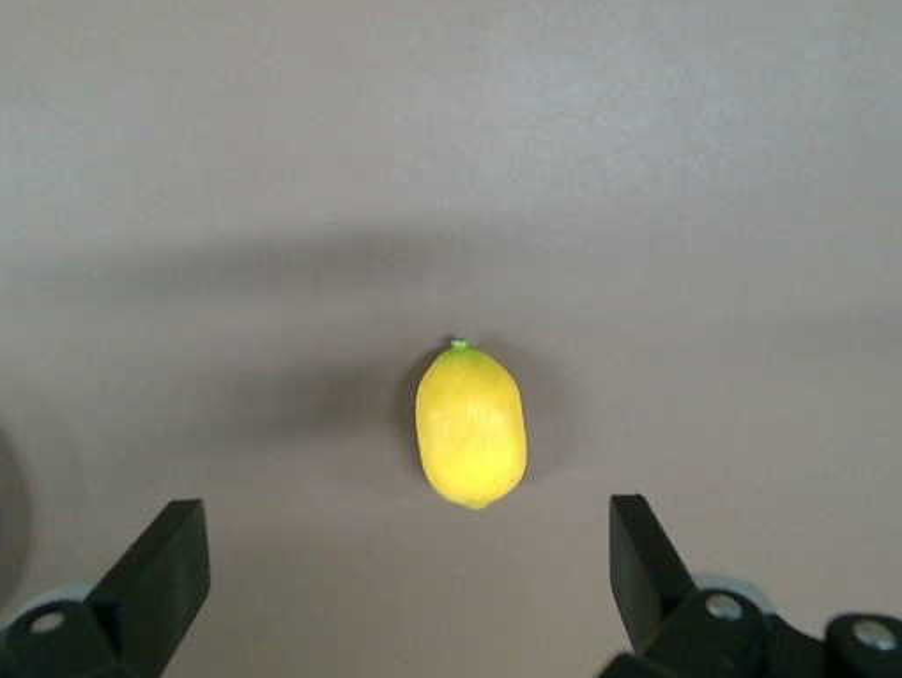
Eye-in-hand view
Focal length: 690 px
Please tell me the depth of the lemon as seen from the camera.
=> The camera is 0.358 m from the lemon.
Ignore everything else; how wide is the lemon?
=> roughly 0.056 m
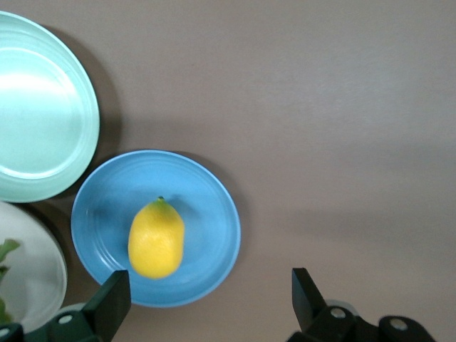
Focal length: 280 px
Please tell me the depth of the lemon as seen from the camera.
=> The camera is 0.284 m from the lemon.
